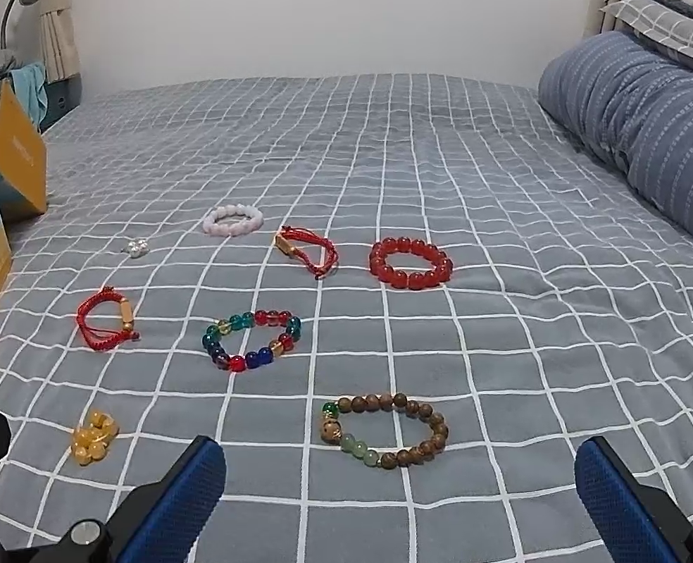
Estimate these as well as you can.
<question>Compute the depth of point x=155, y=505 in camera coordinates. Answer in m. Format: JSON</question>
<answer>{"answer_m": 0.078}</answer>
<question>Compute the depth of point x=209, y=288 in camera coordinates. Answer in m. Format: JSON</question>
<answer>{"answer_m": 0.339}</answer>
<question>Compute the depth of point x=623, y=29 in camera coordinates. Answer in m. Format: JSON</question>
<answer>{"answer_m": 0.709}</answer>
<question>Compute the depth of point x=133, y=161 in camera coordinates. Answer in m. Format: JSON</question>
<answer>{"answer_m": 0.746}</answer>
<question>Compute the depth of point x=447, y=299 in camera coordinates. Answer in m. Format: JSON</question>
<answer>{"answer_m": 0.326}</answer>
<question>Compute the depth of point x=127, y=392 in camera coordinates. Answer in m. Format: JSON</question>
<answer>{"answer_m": 0.247}</answer>
